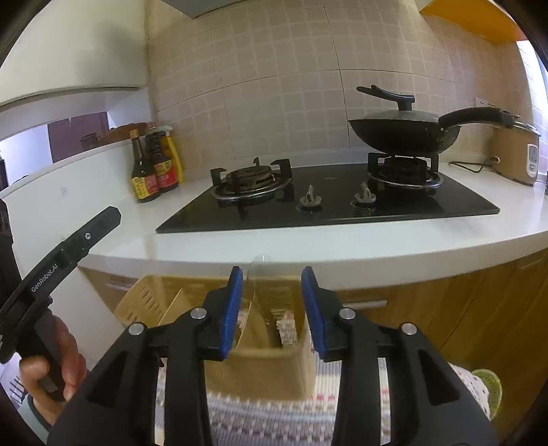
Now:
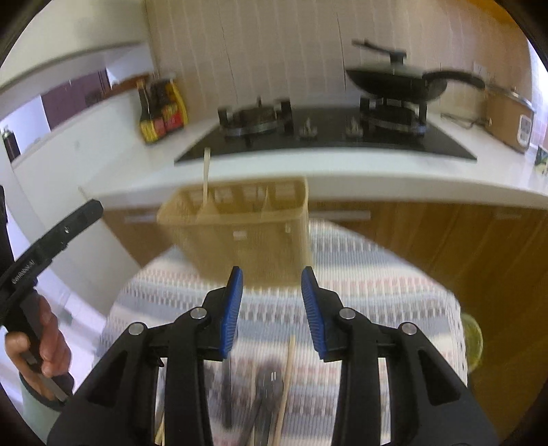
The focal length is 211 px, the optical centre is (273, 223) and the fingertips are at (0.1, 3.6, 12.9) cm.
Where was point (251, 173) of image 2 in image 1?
[244, 257]
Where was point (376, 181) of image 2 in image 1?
[396, 265]
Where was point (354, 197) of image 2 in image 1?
[368, 286]
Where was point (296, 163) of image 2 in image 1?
[297, 247]
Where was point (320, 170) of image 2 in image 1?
[326, 257]
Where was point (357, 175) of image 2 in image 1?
[373, 261]
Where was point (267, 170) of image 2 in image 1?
[263, 252]
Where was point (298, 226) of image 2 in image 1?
[296, 363]
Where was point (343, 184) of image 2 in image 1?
[355, 273]
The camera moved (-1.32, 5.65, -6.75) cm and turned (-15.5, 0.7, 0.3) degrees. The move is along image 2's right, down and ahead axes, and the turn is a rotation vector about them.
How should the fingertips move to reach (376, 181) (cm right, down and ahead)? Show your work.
In image 1: (396, 265)
Lens distortion: too large to triangulate
Depth by eye ≈ 30.6 cm
Right of the camera ≈ 16.7 cm
Down from the camera ≈ -6.7 cm
From the fingertips = (right, down, depth) - fingertips = (16.7, -6.7, 30.6) - (0.1, 3.6, 12.9) = (16.6, -10.3, 17.7) cm
Between the fingers? no
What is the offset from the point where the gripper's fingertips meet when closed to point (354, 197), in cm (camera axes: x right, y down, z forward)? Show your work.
In image 1: (368, 286)
Lens distortion: too large to triangulate
Depth by eye ≈ 33.5 cm
Right of the camera ≈ 13.7 cm
Down from the camera ≈ -4.3 cm
From the fingertips = (right, down, depth) - fingertips = (13.7, -4.3, 33.5) - (0.1, 3.6, 12.9) = (13.6, -7.9, 20.6) cm
Between the fingers? no
